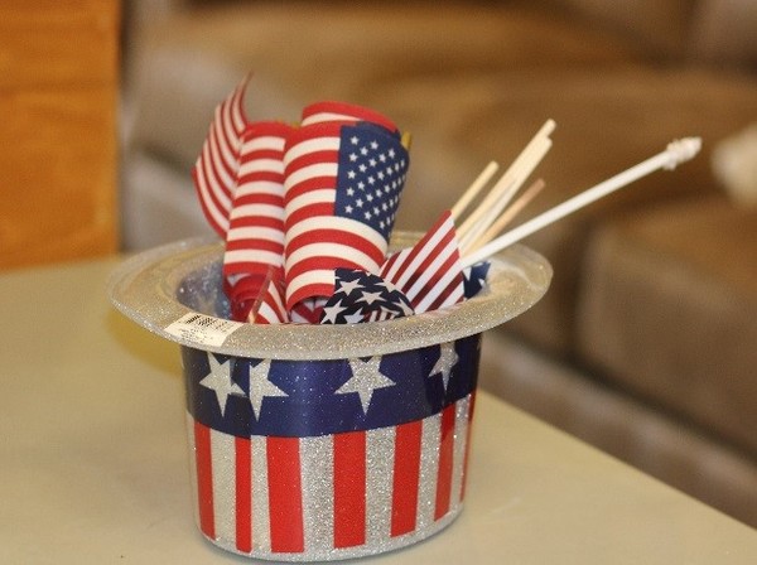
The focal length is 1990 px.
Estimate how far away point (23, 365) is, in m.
1.350
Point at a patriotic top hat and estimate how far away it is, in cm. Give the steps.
Position in the image: (322, 407)
Edge pixels: (114, 302), (469, 426)
Apparent size = sqrt((469 - 114)^2 + (426 - 302)^2) = 376 px
Physical size ≈ 19.8 cm
Depth = focal length * physical size / apparent size = 1990 * 19.8 / 376 = 104.8 cm
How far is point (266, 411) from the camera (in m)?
1.027
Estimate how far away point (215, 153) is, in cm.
117.4
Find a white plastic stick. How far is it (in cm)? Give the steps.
Position in the image: (591, 196)
Edge pixels: (462, 261), (699, 140)
Apparent size = sqrt((699 - 462)^2 + (261 - 140)^2) = 266 px
Physical size ≈ 14.5 cm
Depth = focal length * physical size / apparent size = 1990 * 14.5 / 266 = 108.5 cm
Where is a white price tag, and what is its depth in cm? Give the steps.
Position in the image: (203, 329)
Edge pixels: (165, 327), (239, 328)
Apparent size = sqrt((239 - 165)^2 + (328 - 327)^2) = 74 px
Physical size ≈ 3.7 cm
Depth = focal length * physical size / apparent size = 1990 * 3.7 / 74 = 99.5 cm
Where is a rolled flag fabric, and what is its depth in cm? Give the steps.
Position in the image: (256, 215)
Edge pixels: (244, 318), (269, 121)
Apparent size = sqrt((269 - 244)^2 + (318 - 121)^2) = 199 px
Physical size ≈ 11.4 cm
Depth = focal length * physical size / apparent size = 1990 * 11.4 / 199 = 114.0 cm
